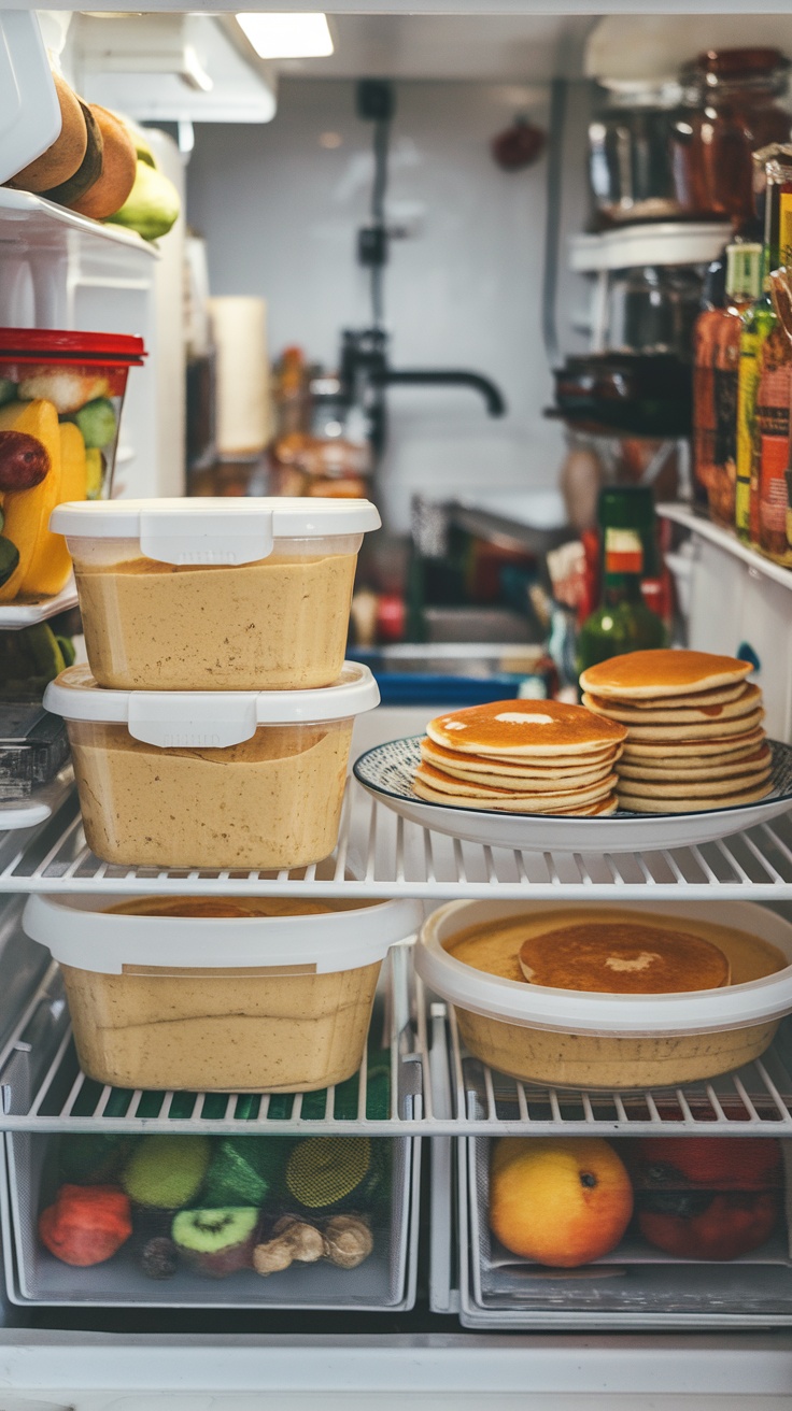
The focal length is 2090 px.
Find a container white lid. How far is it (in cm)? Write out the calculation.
Position in the image: (215, 937)
Edge pixels: (26, 931), (410, 937)
Size in the image = √((410 - 26)² + (937 - 931)²) = 384 px
Real size ≈ 18.6 cm
Depth = focal length · real size / size in the image = 2090 · 18.6 / 384 = 101.2 cm
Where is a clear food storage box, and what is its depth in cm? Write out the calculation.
Position in the image: (220, 986)
Edge pixels: (67, 986), (375, 989)
Size in the image = √((375 - 67)² + (989 - 986)²) = 308 px
Real size ≈ 15.1 cm
Depth = focal length · real size / size in the image = 2090 · 15.1 / 308 = 102.5 cm
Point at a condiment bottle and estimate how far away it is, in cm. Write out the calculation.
Position in the image: (727, 375)
Edge pixels: (716, 523), (741, 245)
Size in the image = √((741 - 716)² + (523 - 245)²) = 279 px
Real size ≈ 16.2 cm
Depth = focal length · real size / size in the image = 2090 · 16.2 / 279 = 121.4 cm
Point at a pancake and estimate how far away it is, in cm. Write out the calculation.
Position in the image: (623, 958)
Edge pixels: (519, 955), (727, 964)
Size in the image = √((727 - 519)² + (964 - 955)²) = 208 px
Real size ≈ 10.6 cm
Depth = focal length · real size / size in the image = 2090 · 10.6 / 208 = 106.5 cm
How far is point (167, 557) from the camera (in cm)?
96.5
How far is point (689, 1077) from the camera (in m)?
1.026
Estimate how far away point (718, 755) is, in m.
1.024
